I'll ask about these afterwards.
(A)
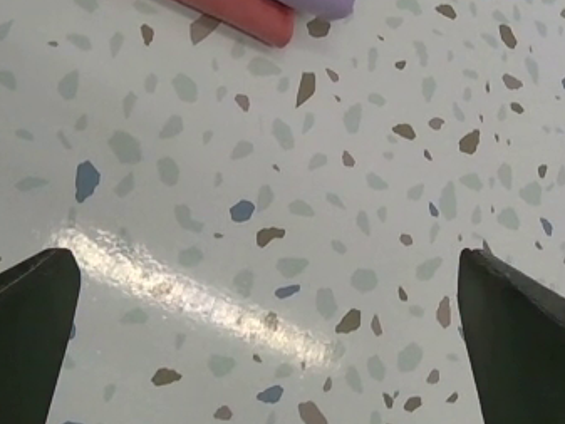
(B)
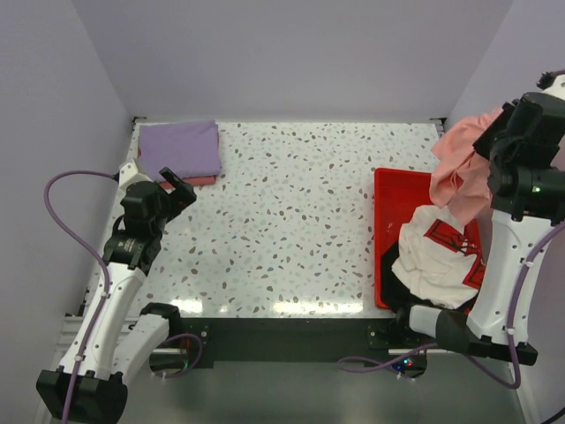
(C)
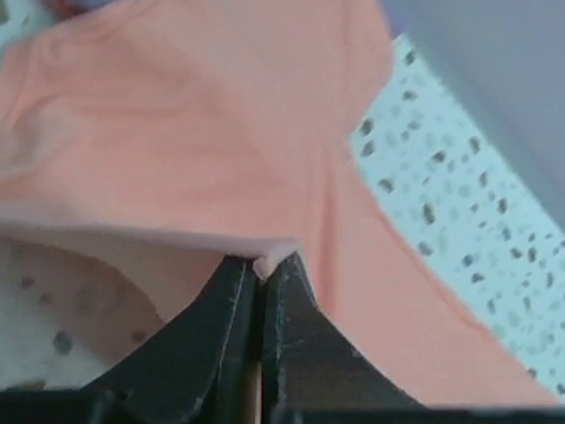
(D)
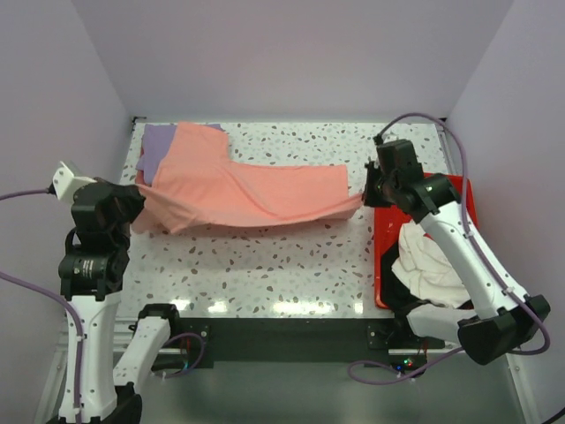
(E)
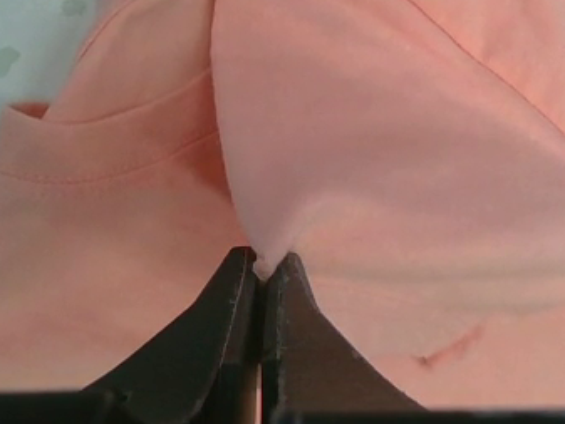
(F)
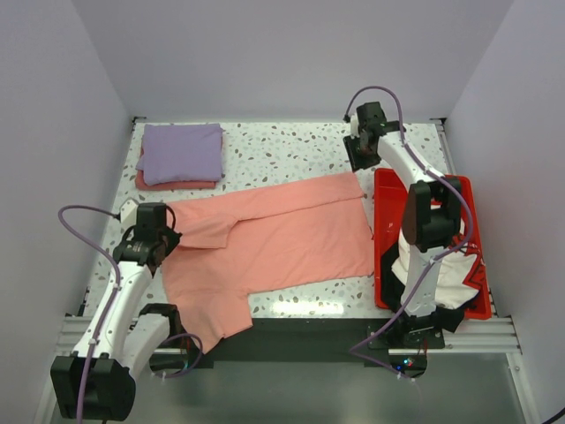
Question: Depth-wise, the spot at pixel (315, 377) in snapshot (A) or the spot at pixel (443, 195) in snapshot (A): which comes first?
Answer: spot at pixel (315, 377) in snapshot (A)

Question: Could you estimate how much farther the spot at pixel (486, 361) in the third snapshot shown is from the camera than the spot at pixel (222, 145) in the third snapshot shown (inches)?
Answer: 7.1

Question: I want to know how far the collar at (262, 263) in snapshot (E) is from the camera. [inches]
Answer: 5.2

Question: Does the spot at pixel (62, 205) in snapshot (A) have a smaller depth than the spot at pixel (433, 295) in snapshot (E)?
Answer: Nope.

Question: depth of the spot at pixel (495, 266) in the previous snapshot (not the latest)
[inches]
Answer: 9.2

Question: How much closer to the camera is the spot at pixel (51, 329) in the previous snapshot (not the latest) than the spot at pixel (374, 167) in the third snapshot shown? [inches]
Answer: 16.5

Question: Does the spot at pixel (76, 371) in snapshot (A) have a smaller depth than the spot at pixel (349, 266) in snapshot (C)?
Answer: Yep.

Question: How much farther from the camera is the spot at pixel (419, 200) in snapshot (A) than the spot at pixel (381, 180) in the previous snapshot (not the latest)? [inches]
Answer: 8.9

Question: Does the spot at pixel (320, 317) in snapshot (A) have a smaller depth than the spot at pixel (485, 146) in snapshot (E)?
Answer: Nope.

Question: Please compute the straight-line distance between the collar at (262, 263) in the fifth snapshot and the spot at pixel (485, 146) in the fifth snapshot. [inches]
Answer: 5.0

